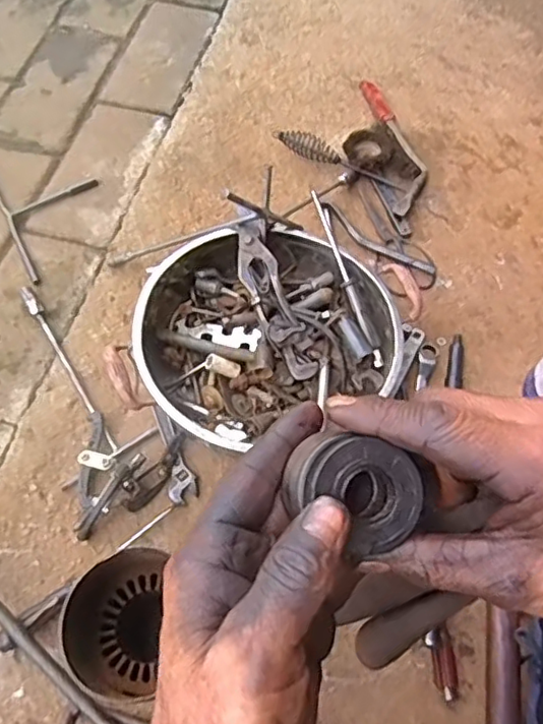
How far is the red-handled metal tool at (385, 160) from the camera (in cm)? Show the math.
Edges: (363, 80), (409, 238)
Physical size across the line of sight ≈ 27.7 cm
Size in pixels = √((409 - 363)² + (238 - 80)²) = 165 px
Focal length ≈ 620 px
Depth = focal length · physical size / size in pixels = 620 · 27.7 / 165 = 104.1 cm
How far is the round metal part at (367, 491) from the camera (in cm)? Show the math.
Edges: (300, 444), (417, 530)
Physical size across the line of sight ≈ 5.9 cm
Size in pixels = √((417 - 300)² + (530 - 444)²) = 145 px
Depth = focal length · physical size / size in pixels = 620 · 5.9 / 145 = 25.2 cm
